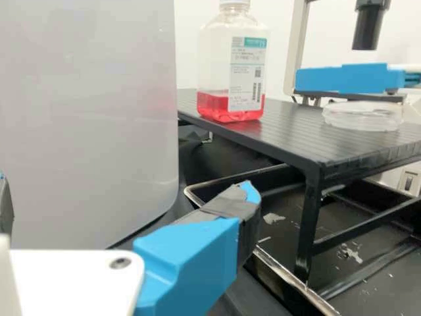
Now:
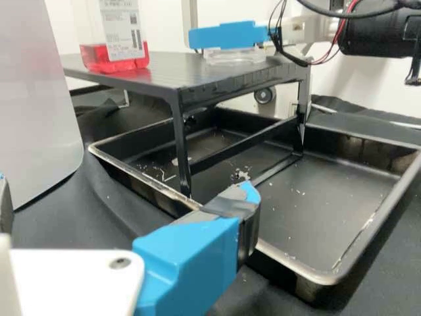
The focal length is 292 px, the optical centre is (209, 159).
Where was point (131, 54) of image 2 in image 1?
[248, 106]
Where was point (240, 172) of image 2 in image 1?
[349, 250]
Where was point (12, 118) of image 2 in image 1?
[128, 157]
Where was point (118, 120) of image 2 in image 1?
[204, 158]
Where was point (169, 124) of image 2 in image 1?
[262, 174]
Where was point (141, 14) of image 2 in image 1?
[265, 67]
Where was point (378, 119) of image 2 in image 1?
out of view
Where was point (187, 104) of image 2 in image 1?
[328, 180]
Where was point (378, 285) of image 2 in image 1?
out of view
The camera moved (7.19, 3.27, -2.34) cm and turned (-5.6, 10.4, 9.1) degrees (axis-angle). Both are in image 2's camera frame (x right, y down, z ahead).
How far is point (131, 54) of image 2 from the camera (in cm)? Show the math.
In image 1: (248, 106)
Lens distortion: small
Without the rotation = (248, 106) rotated by (5.6, -10.4, -9.1) degrees = (184, 75)
Parallax in x = 184 - 131 = 53 px
Pixels from centre = 184 - 209 = -25 px
Depth = (focal length * move right - pixels from centre * move ahead) / parallax = (292 * 7.19 - (-25) * (-2.34)) / 53 = (2099.48 - 58.5) / 53 = 2040.98 / 53 = 38.5 cm
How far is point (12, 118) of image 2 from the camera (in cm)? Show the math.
In image 1: (128, 157)
Lens distortion: too large to triangulate
Depth by eye ~ 35.0 cm
